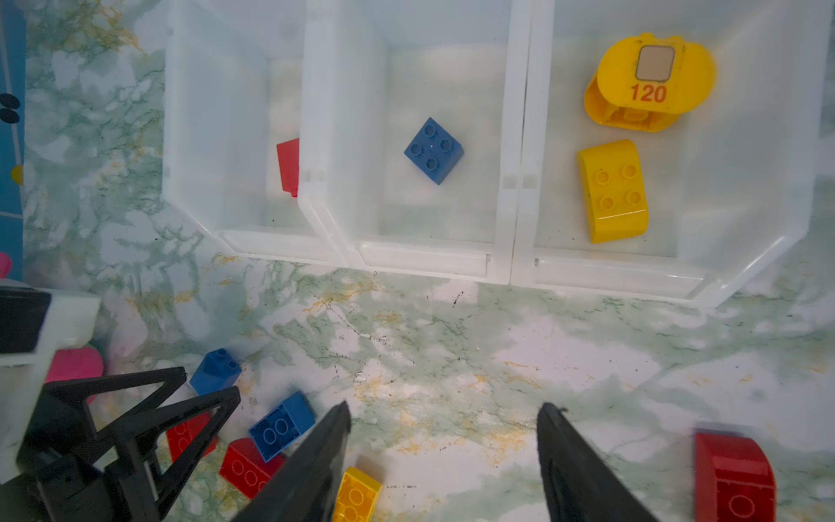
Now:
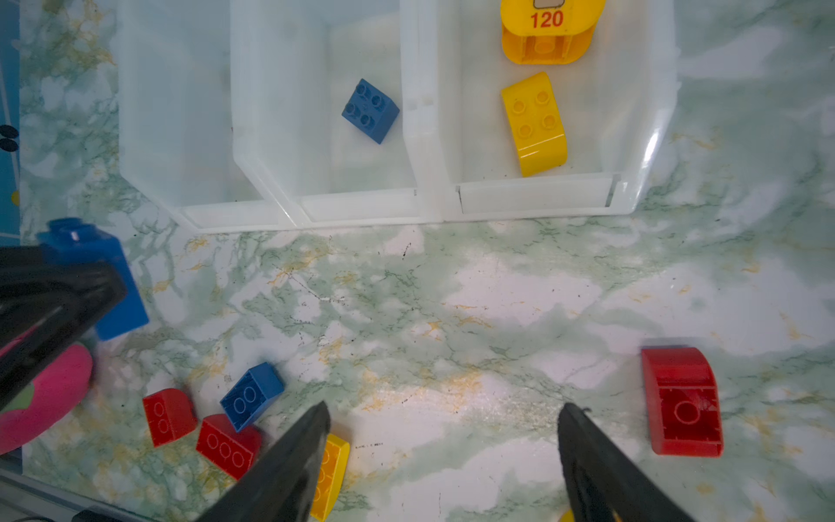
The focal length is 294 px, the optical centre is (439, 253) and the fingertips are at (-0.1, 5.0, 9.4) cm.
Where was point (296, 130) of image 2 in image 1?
[359, 170]
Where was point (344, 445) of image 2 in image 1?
[377, 487]
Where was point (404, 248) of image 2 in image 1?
[455, 296]
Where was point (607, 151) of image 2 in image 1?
[687, 234]
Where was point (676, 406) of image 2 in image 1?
[731, 498]
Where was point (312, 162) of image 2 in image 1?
[368, 200]
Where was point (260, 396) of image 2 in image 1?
[292, 430]
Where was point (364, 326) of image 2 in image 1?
[406, 369]
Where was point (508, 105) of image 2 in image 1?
[591, 173]
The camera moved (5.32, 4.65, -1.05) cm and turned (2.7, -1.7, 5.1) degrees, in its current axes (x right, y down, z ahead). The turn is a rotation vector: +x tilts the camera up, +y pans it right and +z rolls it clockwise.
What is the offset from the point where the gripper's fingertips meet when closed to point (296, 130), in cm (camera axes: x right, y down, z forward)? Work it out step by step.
Same point in image 1: (359, 170)
Lens distortion: small
With the camera's turn undone = (359, 170) rotated by (-2.7, 1.7, -5.1) degrees = (363, 192)
Shift in x = 363 - 296 = 67 px
Pixels from centre = 363 - 439 = -76 px
Depth = (focal length * move right - pixels from centre * move ahead) / shift = (294 * 5.32 - (-76) * (-1.05)) / 67 = (1564.08 - 79.8) / 67 = 1484.28 / 67 = 22.2 cm
Right of the camera ~ -10.8 cm
Down from the camera ~ -8.8 cm
From the fingertips = (right, down, depth) - fingertips = (-10.8, -8.8, 22.2) - (-0.1, 5.0, 9.4) = (-10.7, -13.8, 12.8) cm
Between the fingers? no
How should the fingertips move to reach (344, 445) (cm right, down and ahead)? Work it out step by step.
Same point in image 1: (377, 487)
Lens distortion: small
With the camera's turn undone = (377, 487) rotated by (-2.7, 1.7, -5.1) degrees = (406, 514)
Shift in y = 514 - 445 = 69 px
Pixels from centre = 514 - 253 = 261 px
Depth = (focal length * move down - pixels from centre * move ahead) / shift = (294 * 4.65 - 261 * (-1.05)) / 69 = (1367.1 - (-274.05)) / 69 = 1641.15 / 69 = 23.8 cm
Right of the camera ~ -7.8 cm
Down from the camera ~ 14.6 cm
From the fingertips = (right, down, depth) - fingertips = (-7.8, 14.6, 23.8) - (-0.1, 5.0, 9.4) = (-7.7, 9.6, 14.4) cm
Between the fingers? no
